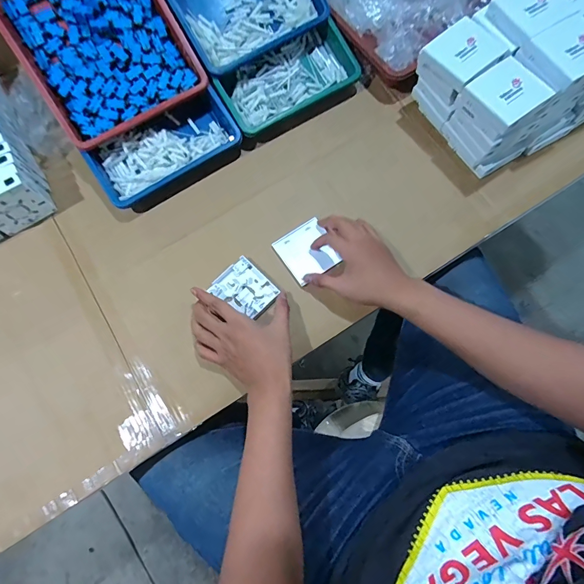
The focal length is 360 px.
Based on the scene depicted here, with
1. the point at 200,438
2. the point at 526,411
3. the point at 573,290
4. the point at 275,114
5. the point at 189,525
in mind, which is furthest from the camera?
the point at 573,290

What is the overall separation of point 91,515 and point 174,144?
115.8 centimetres

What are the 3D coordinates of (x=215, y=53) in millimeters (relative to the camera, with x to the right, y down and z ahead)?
(-125, -390, 591)

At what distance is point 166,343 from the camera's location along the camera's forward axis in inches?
22.51

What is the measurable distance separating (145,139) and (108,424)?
0.454 metres

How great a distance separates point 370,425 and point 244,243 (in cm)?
36.3

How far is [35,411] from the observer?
0.536 metres

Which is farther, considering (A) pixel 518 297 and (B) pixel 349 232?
(A) pixel 518 297

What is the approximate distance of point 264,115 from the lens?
0.612 m

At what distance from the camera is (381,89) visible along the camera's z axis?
640 mm

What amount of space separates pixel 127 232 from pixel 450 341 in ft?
1.683

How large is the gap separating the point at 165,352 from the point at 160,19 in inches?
20.73

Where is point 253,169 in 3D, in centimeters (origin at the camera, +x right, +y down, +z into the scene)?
(-6.6, -21.0, 61.9)

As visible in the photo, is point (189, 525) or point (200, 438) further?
point (200, 438)

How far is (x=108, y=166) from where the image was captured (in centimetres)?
59.3

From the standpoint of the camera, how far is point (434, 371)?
1.733ft

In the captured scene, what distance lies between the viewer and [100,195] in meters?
0.603

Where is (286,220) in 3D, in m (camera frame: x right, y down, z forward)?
(-0.009, -0.124, 0.628)

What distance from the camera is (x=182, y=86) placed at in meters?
0.584

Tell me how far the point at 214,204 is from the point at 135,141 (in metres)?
0.166

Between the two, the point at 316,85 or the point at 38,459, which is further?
the point at 316,85

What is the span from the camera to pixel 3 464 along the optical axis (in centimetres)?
51.9

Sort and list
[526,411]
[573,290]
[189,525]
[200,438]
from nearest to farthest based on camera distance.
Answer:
1. [526,411]
2. [189,525]
3. [200,438]
4. [573,290]
